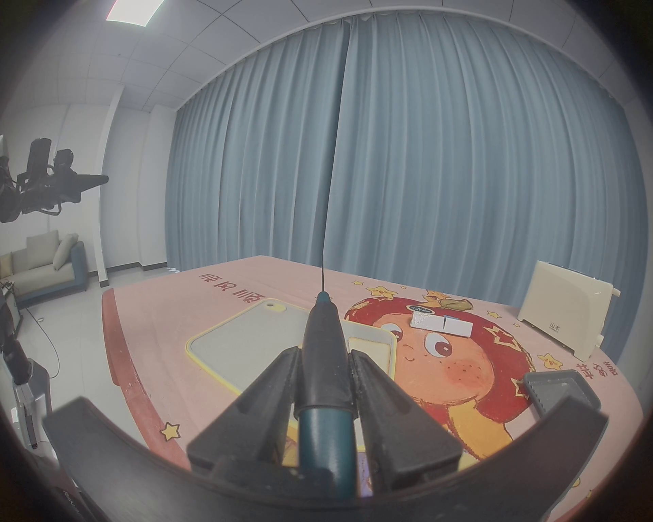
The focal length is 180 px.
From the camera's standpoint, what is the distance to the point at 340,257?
1126 mm

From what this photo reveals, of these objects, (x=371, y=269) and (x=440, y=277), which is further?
(x=371, y=269)

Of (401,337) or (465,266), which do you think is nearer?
(401,337)

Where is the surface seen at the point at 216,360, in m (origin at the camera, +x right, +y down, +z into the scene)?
(-0.131, 0.118, 0.172)

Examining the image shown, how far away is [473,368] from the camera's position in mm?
179

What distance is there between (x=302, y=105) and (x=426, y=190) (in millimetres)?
1060

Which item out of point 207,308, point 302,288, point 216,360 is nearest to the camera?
point 216,360

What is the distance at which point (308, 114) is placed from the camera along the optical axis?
102.1 cm

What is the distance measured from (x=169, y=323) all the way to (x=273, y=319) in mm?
174

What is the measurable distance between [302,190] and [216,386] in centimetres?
117.8

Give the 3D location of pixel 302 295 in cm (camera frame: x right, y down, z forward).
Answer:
(-5.6, 7.6, 39.3)

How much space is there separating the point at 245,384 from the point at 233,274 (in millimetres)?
385

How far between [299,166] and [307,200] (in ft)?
0.813

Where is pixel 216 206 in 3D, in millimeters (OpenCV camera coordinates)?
(-1136, -568, 1594)

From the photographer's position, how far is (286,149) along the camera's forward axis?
1.159 metres

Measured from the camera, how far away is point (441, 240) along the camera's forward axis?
0.858 m

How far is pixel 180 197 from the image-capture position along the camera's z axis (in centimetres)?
192.1

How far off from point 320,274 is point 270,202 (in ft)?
3.345

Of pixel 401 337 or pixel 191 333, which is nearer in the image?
pixel 191 333

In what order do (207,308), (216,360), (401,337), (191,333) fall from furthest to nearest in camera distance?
(207,308)
(401,337)
(191,333)
(216,360)

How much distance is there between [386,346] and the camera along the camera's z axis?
233mm

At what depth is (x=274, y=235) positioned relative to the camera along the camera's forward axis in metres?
1.331

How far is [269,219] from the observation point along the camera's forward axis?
135.1cm
